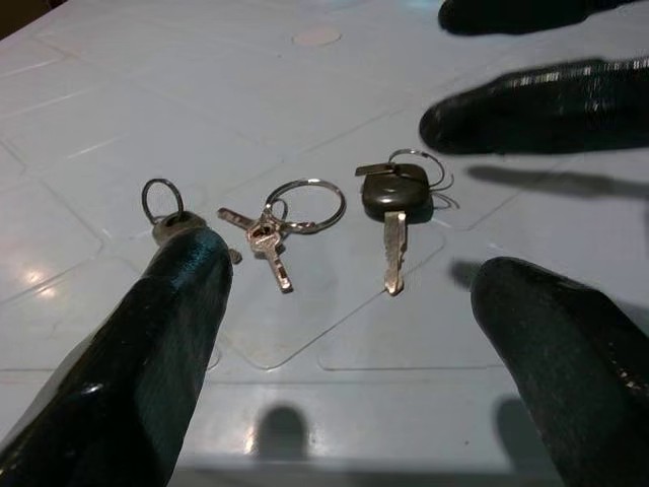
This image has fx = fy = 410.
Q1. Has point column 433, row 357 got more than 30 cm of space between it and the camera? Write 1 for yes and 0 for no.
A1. 0

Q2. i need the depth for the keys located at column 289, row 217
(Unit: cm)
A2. About 21.6 cm.

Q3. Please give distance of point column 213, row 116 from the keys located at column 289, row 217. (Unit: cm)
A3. About 14.2 cm.

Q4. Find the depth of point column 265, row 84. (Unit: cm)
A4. About 34.5 cm.

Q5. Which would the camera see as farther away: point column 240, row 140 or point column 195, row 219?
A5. Point column 240, row 140.

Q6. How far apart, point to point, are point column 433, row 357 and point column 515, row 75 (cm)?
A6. About 10.0 cm.

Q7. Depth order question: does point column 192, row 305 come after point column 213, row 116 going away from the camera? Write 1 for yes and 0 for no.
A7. 0

